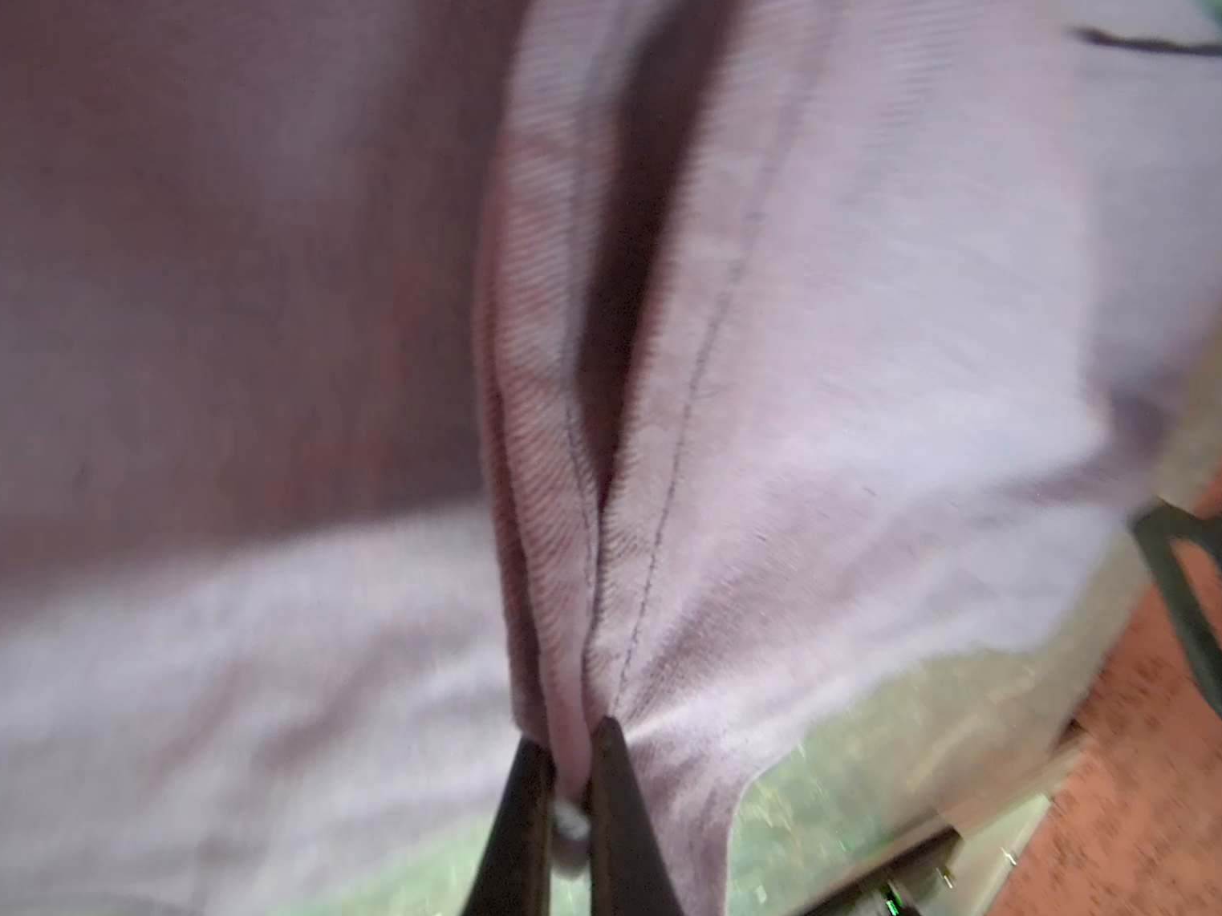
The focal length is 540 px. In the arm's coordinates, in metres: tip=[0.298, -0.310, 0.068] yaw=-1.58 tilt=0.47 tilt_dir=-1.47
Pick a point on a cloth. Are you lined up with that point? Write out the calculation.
Cloth: at (164, 203)
Going straight down, the gripper lands at: (500, 622)
Error right in the picture ≈ -0.044 m
Error up in the picture ≈ 0.083 m
Picture right, in the arm's axes = (cos(yaw), sin(yaw)) = (cos(-1.58), sin(-1.58)) = (-0.009, -1.000)
Picture up, in the arm's axes = (-sin(yaw), cos(yaw)) = (1.000, -0.009)
Move = error right × picture right + error up × picture up = -0.044 × (-0.009, -1.000) + 0.083 × (1.000, -0.009) = (0.083, 0.043) m
Goal = tip + move = (0.298, -0.310) + (0.083, 0.043) = (0.381, -0.267) m
Length of the move = √(0.083² + 0.043²) = 0.093 m
Lined up (within 0.02 m)? 0.093 ≥ 0.02, so no
